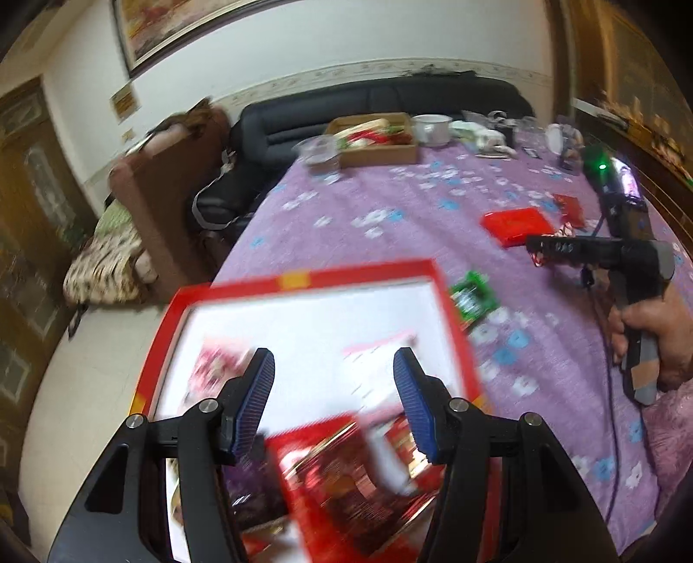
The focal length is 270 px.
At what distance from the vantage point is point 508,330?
202mm

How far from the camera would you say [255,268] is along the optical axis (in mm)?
288

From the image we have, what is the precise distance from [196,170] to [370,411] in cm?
137.1

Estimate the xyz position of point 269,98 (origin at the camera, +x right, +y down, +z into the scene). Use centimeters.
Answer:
(-47.3, -120.3, 131.0)

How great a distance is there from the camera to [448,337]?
0.190 metres

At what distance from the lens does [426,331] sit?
199mm

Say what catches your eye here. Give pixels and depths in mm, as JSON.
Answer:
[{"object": "red tray", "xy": [299, 279], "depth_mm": 237}]

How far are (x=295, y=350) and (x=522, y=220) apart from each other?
316mm

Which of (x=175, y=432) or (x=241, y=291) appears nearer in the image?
(x=175, y=432)

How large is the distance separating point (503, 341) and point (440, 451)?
0.567 feet

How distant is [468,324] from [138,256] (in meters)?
1.431

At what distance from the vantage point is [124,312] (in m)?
1.365

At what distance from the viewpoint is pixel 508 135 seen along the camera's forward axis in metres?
0.466

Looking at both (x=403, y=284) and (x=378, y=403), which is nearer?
(x=378, y=403)

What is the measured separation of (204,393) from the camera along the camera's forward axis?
15.9 centimetres

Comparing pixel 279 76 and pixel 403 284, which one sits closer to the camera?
pixel 403 284

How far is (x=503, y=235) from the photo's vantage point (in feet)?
0.891

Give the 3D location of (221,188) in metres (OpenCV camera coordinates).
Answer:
(-0.577, -0.477, 1.089)
